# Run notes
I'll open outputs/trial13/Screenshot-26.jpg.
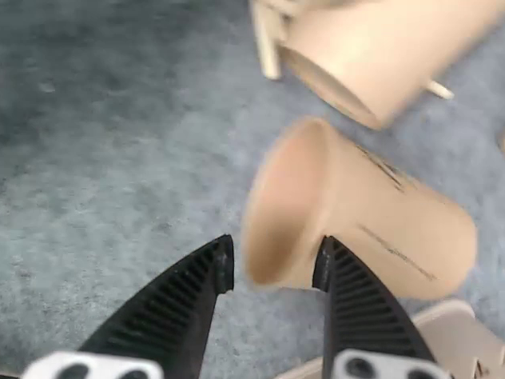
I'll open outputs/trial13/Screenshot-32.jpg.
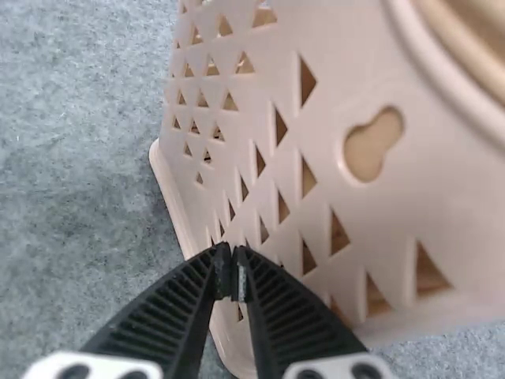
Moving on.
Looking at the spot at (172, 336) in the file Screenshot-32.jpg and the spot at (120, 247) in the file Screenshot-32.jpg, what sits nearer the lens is the spot at (172, 336) in the file Screenshot-32.jpg.
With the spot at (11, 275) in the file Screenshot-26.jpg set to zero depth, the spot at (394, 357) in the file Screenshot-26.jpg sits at -4.3 inches.
